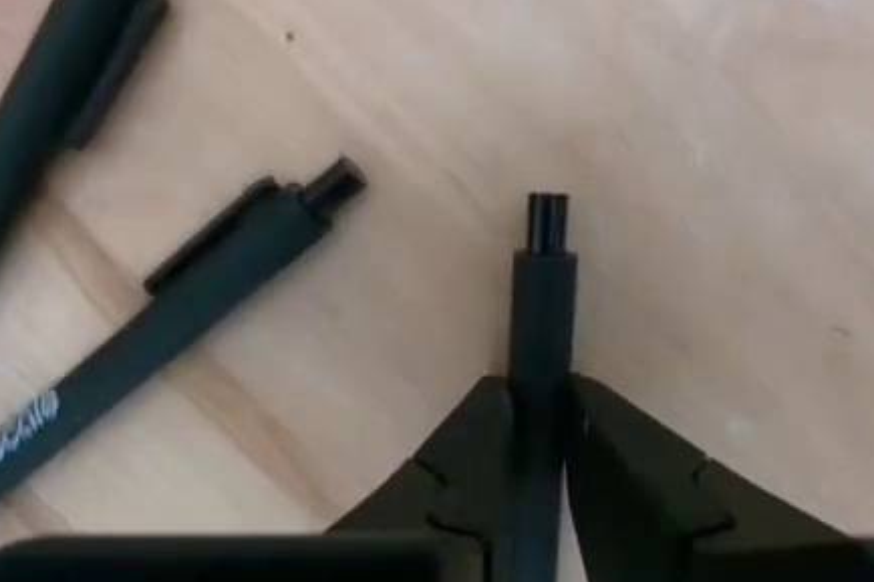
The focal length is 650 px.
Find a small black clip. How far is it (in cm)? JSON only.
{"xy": [262, 188], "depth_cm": 8.7}
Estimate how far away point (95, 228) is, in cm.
9.0
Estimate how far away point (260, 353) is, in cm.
9.2
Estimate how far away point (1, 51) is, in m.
0.090
